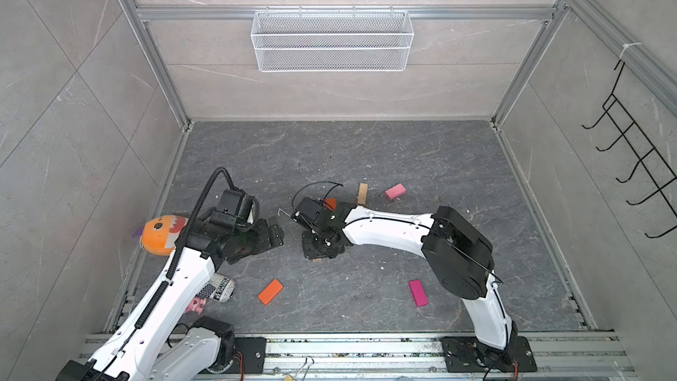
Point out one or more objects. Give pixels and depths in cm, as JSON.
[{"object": "magenta block", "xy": [420, 299], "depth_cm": 83.0}, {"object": "white wire mesh basket", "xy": [296, 45], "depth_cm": 102.2}, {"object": "orange block", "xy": [272, 290], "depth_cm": 83.9}]
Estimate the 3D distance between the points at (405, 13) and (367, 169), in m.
0.485
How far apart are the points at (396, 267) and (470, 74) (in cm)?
68.1
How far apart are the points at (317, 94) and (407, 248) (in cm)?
74.3
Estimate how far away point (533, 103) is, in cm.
107.2
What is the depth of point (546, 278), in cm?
86.9
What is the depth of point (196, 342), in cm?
60.0
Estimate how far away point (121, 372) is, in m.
0.392
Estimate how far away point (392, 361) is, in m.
0.745
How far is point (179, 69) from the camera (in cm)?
110.4
